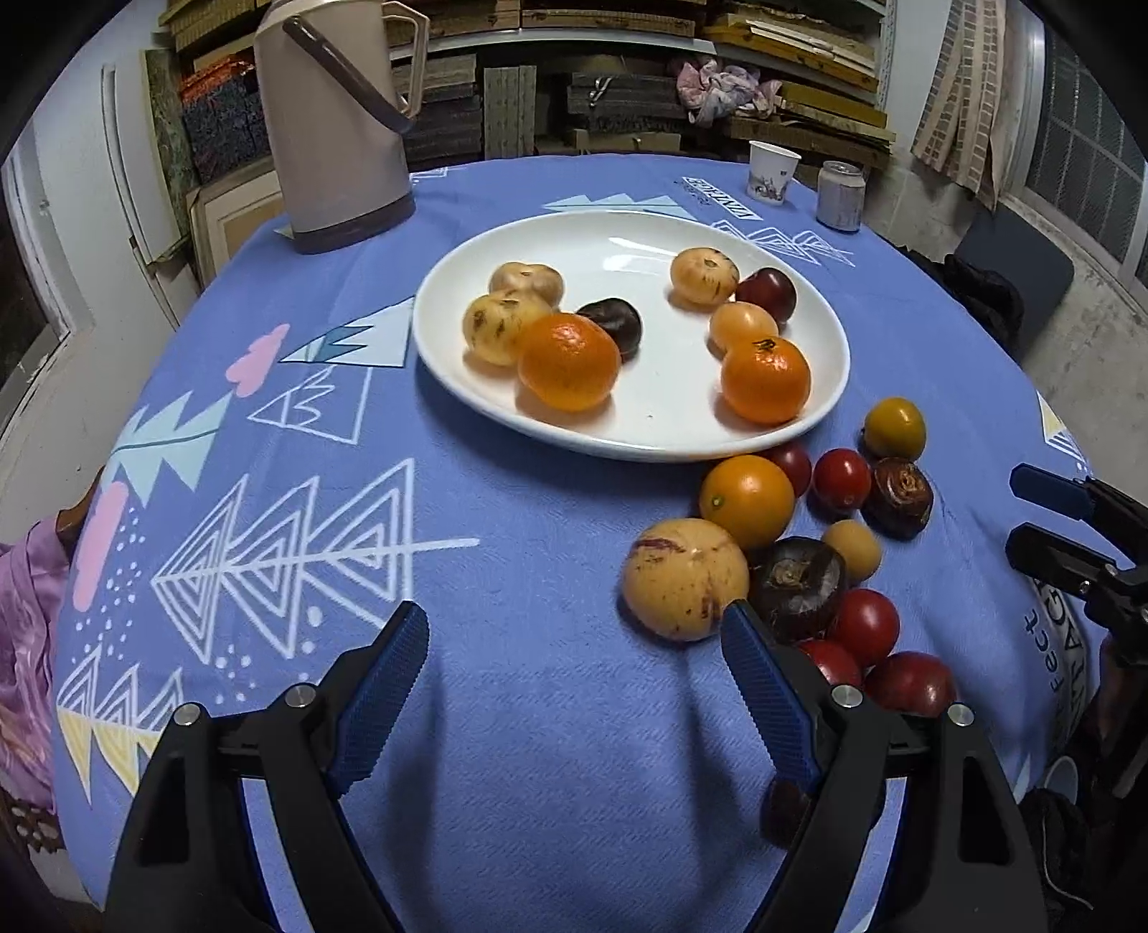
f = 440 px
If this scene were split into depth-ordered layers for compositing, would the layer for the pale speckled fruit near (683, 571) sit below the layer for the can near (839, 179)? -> no
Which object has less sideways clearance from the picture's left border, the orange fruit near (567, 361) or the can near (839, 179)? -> the orange fruit
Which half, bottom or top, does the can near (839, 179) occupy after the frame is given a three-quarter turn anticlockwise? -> bottom
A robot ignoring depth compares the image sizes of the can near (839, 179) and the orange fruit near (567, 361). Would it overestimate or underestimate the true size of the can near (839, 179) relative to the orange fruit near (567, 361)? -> underestimate
